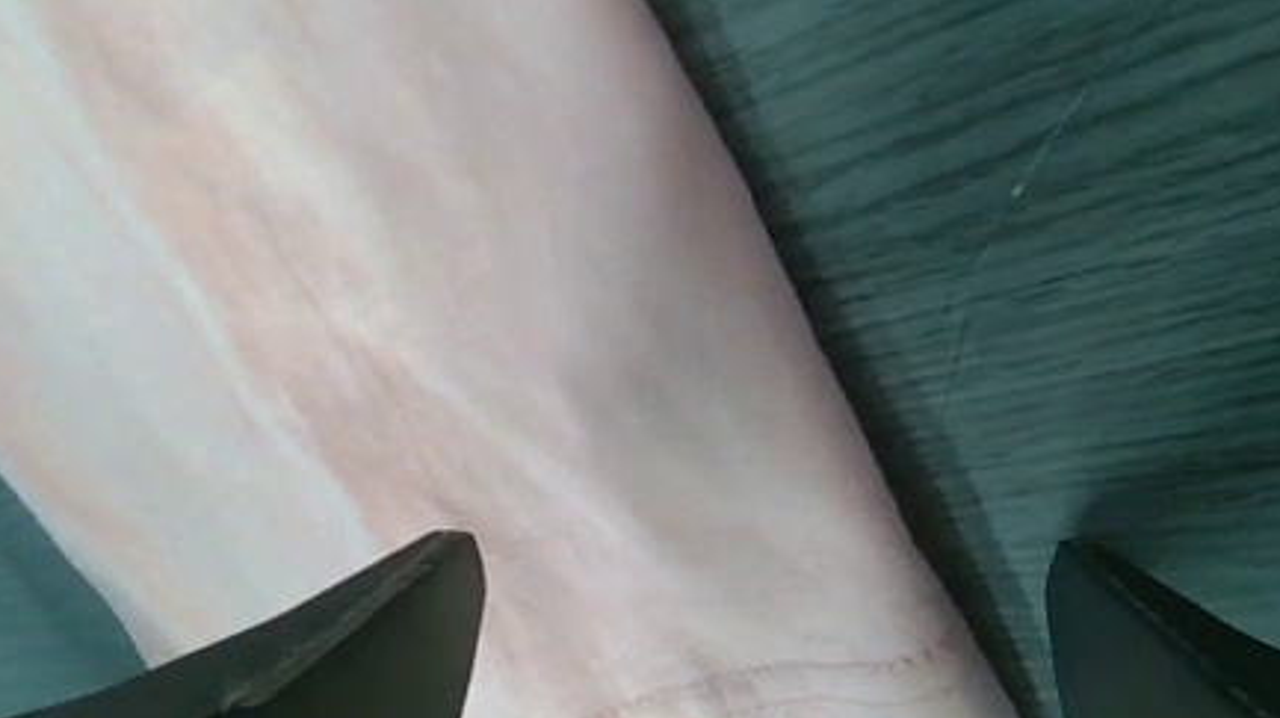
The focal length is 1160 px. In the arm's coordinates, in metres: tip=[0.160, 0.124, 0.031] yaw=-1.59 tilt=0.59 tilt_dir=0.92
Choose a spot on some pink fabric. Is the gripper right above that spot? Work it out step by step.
Pink fabric: at (291, 199)
Spot straight below the gripper: (815, 496)
Gap right in the picture ≈ -0.095 m
Gap up in the picture ≈ 0.027 m
Picture right, in the arm's axes = (cos(yaw), sin(yaw)) = (cos(-1.59), sin(-1.59)) = (-0.019, -1.000)
Picture up, in the arm's axes = (-sin(yaw), cos(yaw)) = (1.000, -0.019)
Move = gap right × picture right + gap up × picture up = -0.095 × (-0.019, -1.000) + 0.027 × (1.000, -0.019) = (0.029, 0.094) m
New position = tip + move = (0.160, 0.124) + (0.029, 0.094) = (0.189, 0.218) m
Distance to move = √(0.029² + 0.094²) = 0.098 m
Lined up (within 0.02 m)? 0.098 ≥ 0.02, so no
